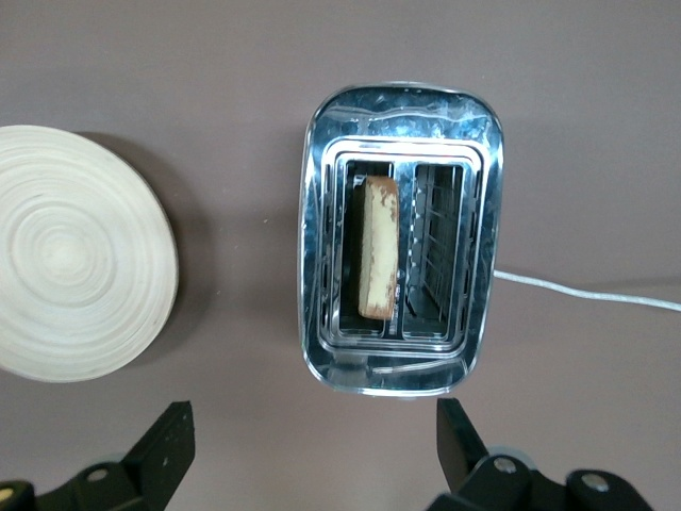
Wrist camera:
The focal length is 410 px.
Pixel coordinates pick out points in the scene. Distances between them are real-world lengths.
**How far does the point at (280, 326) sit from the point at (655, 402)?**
In the real scene, the point at (655, 402) and the point at (280, 326) are separated by 0.502 m, point to point.

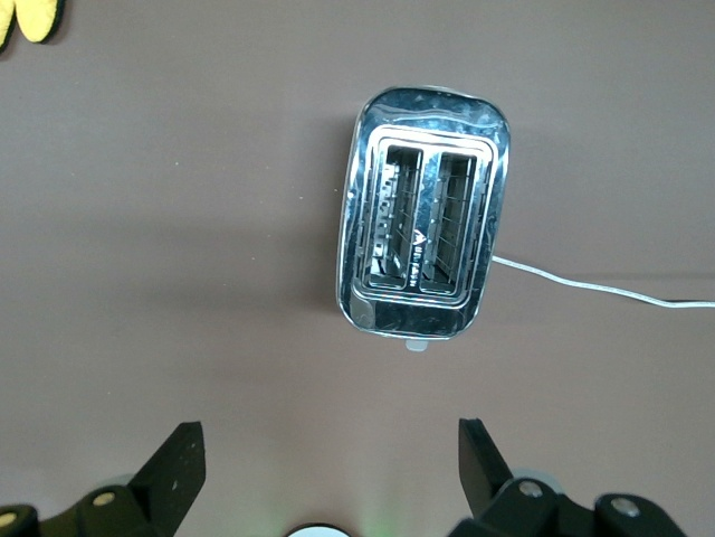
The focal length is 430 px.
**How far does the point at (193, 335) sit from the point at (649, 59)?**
In the real scene, the point at (649, 59) and the point at (193, 335) are separated by 0.731 m, point to point.

